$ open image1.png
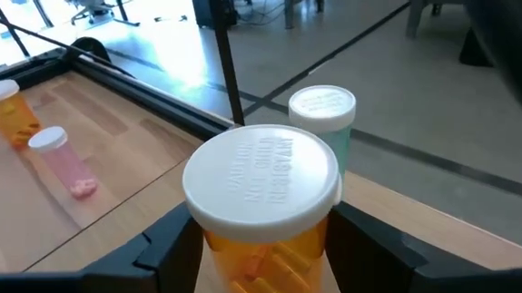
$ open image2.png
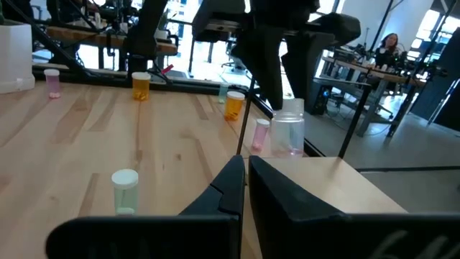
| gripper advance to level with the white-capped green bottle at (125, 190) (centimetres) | 11 |
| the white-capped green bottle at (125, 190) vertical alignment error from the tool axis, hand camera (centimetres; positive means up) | -9 |
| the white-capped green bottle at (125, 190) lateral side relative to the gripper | left |
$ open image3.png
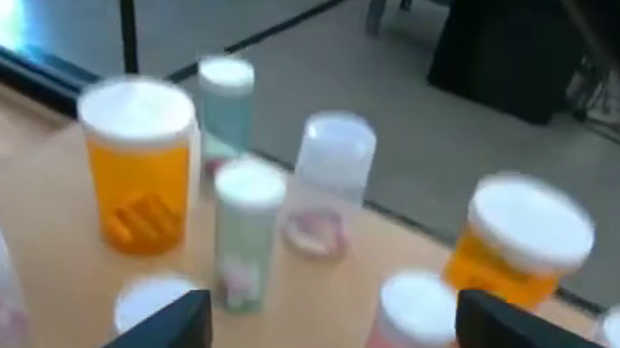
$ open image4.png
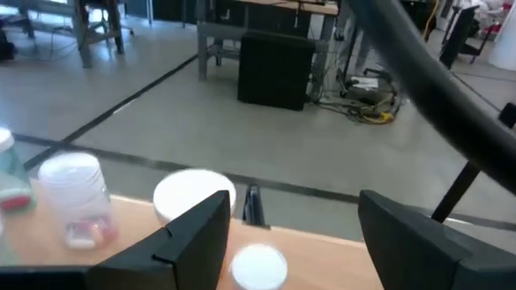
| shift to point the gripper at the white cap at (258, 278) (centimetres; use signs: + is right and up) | [-2, -4] |
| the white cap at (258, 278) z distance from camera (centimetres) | 13 |
